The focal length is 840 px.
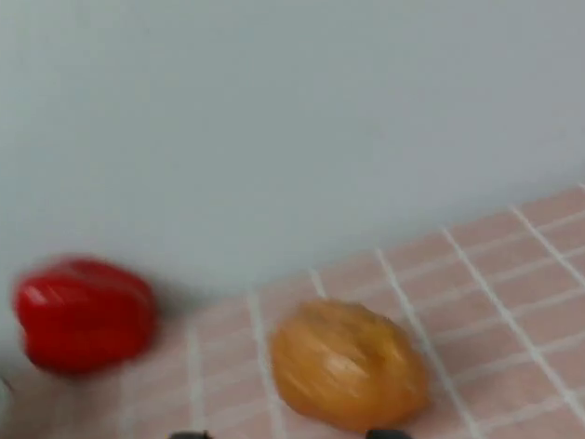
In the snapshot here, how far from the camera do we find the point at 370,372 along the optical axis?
0.40m

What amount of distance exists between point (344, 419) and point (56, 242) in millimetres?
279

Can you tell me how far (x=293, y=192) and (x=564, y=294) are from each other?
0.646ft

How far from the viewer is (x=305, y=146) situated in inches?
22.66

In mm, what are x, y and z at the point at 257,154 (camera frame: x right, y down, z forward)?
(-24, -44, 576)

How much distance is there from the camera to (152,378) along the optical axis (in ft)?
1.80

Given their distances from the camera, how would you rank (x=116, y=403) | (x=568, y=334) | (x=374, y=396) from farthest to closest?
(x=116, y=403) > (x=568, y=334) > (x=374, y=396)

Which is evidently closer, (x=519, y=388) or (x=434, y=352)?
(x=519, y=388)

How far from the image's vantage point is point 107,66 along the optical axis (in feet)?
1.78

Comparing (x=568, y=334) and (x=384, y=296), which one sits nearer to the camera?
(x=568, y=334)

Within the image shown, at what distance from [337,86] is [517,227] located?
150 millimetres

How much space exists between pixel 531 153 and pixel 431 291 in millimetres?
135

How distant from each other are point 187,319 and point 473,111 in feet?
0.80

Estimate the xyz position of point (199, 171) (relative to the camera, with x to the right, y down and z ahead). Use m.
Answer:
(-0.064, -0.033, 0.578)

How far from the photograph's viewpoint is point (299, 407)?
0.43 meters

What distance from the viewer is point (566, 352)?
433 millimetres

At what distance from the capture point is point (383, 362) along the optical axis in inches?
15.75

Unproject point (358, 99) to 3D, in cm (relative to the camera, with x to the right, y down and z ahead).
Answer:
(4.3, -7.9, 56.4)

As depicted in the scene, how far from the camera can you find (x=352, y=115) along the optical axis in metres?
0.57

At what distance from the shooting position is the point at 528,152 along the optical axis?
1.934ft

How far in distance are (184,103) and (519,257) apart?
0.23 m

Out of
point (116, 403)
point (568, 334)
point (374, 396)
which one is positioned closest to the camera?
point (374, 396)

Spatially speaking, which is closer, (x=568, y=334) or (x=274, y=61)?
(x=568, y=334)
